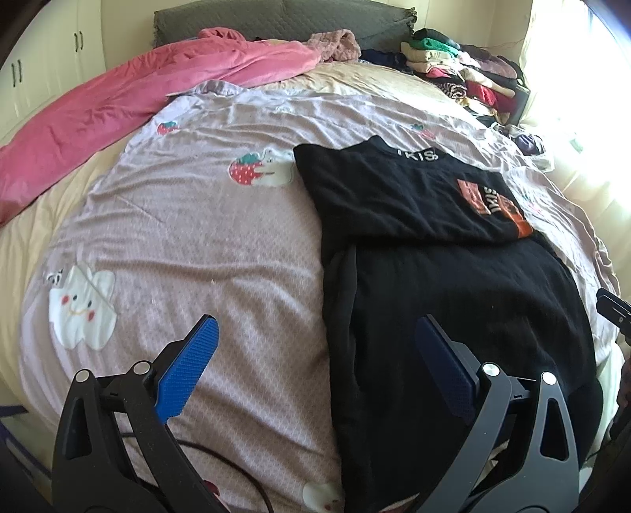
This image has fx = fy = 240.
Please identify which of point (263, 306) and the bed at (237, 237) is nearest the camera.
point (263, 306)
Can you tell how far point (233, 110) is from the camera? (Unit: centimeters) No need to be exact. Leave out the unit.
43
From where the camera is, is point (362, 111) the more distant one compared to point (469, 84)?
No
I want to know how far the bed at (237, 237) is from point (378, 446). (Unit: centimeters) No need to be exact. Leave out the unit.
22
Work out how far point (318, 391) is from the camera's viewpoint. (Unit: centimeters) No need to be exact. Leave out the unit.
16
